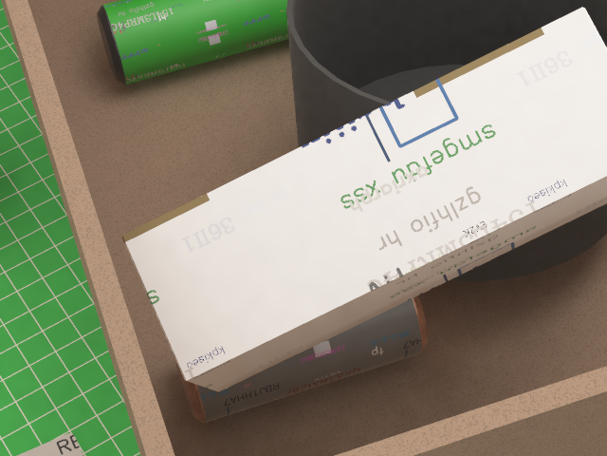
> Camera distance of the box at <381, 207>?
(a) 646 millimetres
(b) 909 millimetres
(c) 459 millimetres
a
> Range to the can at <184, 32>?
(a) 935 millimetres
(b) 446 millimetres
a
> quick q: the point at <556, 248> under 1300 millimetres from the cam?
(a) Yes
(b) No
a
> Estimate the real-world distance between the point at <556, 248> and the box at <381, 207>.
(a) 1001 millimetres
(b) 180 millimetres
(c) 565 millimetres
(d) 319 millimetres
b
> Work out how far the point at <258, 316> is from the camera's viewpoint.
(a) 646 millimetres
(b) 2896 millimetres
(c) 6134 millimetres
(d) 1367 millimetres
a
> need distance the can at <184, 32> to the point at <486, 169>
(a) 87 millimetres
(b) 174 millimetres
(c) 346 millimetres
c
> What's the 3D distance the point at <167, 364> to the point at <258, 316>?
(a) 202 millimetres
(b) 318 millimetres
a
